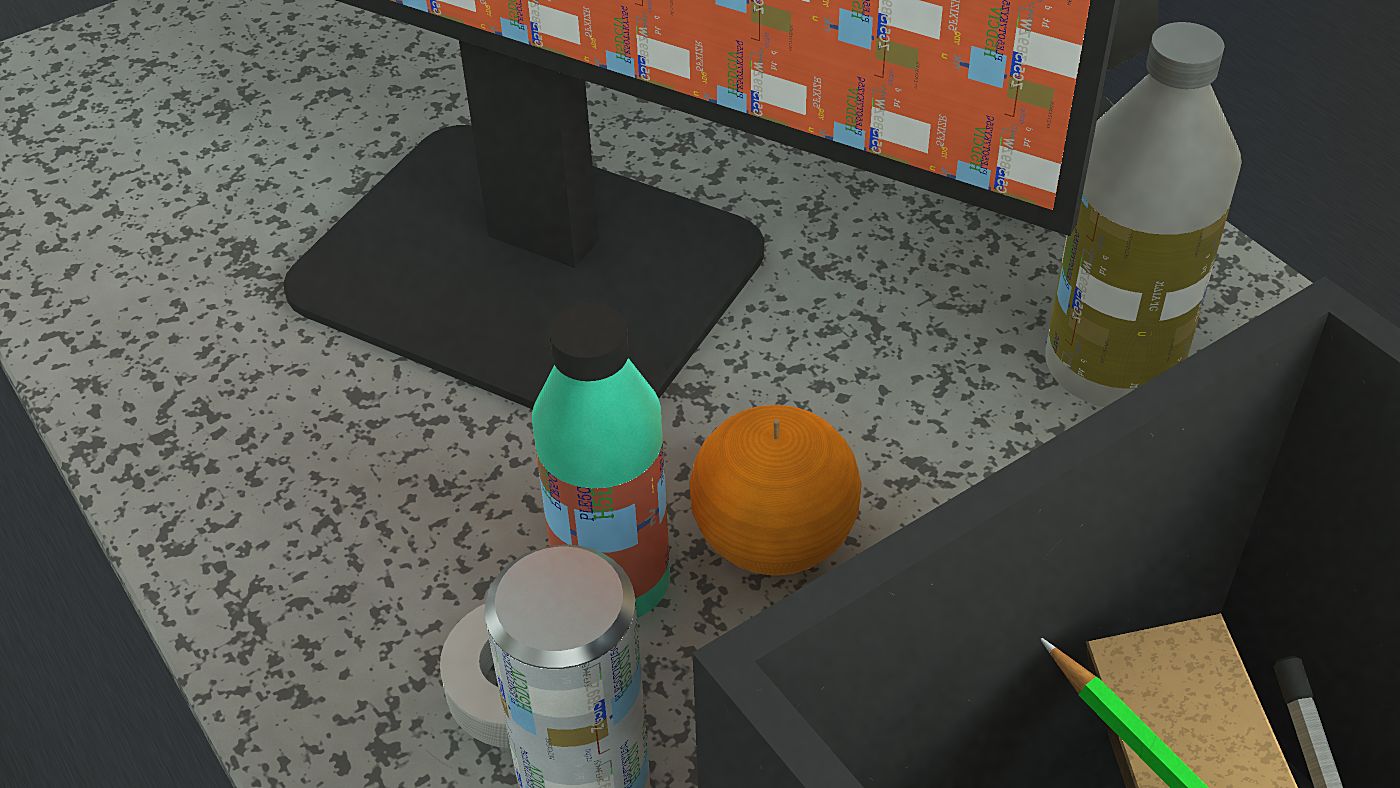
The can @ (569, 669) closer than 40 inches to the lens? Yes.
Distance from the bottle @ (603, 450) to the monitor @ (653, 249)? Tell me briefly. The distance is about 10.1 inches.
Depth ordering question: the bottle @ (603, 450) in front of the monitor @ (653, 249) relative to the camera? Yes.
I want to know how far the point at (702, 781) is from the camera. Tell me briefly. Approximately 20.0 inches.
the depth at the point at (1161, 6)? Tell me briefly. It's 94.2 inches away.
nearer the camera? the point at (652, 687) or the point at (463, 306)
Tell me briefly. The point at (652, 687) sits closer.
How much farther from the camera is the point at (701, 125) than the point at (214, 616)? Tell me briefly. The point at (701, 125) sits 9.2 inches further back.
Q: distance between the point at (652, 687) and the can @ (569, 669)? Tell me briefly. I get 5.9 inches.
